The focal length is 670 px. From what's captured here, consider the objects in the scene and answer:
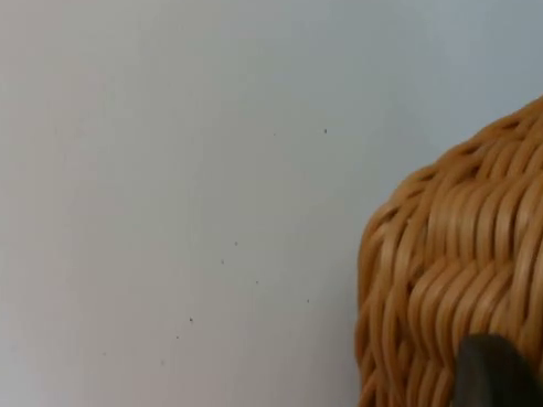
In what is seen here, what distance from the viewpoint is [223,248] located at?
0.903ft

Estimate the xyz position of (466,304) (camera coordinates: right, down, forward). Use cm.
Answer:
(3.8, 2.0, 13.1)

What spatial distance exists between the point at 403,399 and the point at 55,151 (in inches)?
5.75

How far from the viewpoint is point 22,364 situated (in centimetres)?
23.0

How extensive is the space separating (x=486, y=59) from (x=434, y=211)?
0.899 ft

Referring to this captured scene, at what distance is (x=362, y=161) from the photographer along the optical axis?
0.326 meters

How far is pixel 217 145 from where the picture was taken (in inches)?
10.76

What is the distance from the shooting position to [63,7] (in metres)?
0.234

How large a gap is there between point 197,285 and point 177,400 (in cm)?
4.4

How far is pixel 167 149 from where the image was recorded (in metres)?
0.260

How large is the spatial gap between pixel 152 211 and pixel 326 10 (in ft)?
0.422

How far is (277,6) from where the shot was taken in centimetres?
29.3

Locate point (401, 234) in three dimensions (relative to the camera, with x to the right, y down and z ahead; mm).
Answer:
(30, 7, 157)

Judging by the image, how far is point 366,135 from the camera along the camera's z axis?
1.078 feet

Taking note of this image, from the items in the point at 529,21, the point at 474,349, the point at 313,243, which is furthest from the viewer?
the point at 529,21

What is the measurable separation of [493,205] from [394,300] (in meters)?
0.030

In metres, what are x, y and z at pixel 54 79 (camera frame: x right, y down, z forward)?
(-0.073, -0.042, 0.233)

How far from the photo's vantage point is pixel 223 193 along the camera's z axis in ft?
0.902

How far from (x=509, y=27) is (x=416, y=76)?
0.097 m

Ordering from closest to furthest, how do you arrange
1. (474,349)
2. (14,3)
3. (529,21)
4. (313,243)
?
(474,349) < (14,3) < (313,243) < (529,21)

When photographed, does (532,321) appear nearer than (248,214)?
Yes

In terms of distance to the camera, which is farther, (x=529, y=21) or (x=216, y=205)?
(x=529, y=21)

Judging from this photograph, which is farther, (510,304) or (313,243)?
(313,243)
